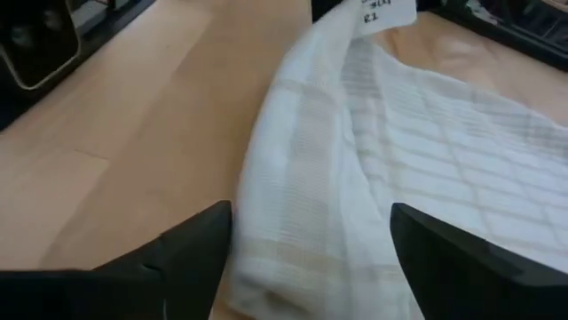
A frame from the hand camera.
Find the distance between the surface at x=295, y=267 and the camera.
10.6 centimetres
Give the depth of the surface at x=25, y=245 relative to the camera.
10.0 centimetres
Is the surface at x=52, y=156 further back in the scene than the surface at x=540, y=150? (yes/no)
no
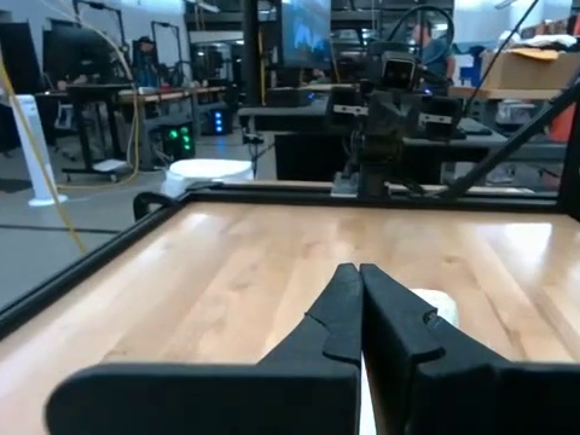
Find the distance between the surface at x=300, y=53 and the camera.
128.3 centimetres
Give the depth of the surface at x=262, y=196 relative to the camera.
82.9 centimetres
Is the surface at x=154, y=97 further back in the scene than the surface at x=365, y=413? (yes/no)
yes
